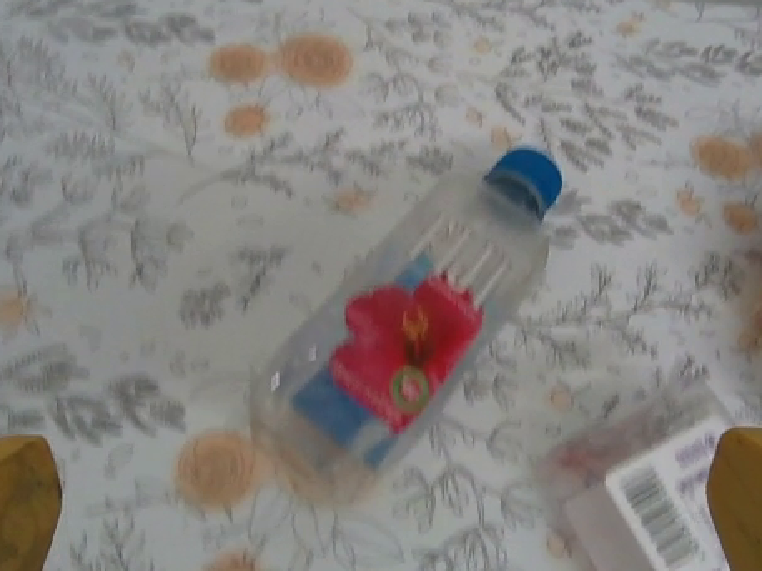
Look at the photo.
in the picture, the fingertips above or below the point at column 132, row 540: above
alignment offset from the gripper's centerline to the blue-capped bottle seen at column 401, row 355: right by 0.7 centimetres, down by 5.4 centimetres
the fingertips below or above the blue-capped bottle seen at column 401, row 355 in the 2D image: below
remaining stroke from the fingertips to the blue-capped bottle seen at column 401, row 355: 9.8 centimetres
